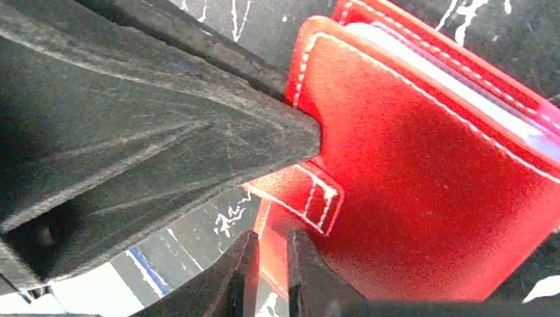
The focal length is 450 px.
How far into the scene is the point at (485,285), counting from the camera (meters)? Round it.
0.11 m from the camera.
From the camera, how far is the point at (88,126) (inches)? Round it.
Close to 4 in.
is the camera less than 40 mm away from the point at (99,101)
no
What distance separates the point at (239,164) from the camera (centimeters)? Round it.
Around 12 cm.
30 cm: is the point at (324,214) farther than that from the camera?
no
